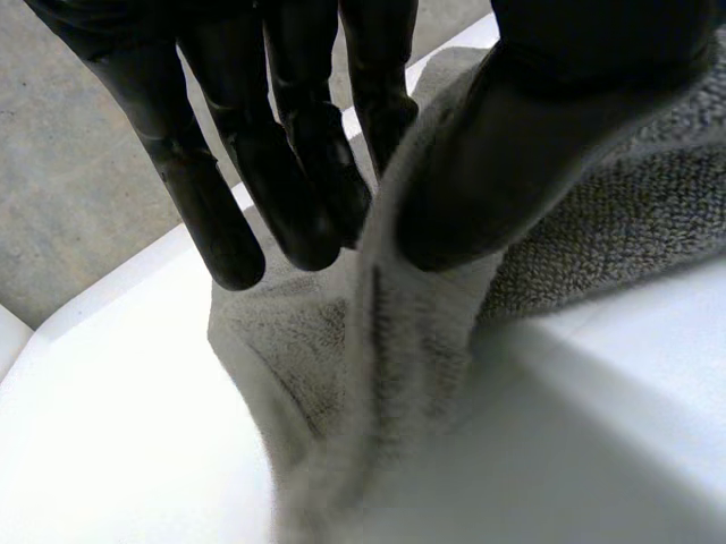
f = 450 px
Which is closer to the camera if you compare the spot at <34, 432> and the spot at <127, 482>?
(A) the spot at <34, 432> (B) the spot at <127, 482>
B
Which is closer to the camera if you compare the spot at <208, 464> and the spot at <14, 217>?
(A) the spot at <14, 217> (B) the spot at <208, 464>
B
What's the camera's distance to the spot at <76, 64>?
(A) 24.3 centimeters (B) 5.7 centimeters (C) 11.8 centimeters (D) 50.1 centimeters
D
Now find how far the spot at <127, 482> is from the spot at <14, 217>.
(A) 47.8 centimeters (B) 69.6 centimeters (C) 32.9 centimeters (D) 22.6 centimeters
A
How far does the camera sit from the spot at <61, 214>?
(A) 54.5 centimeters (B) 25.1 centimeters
A
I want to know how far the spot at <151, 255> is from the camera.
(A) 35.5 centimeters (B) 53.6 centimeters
B
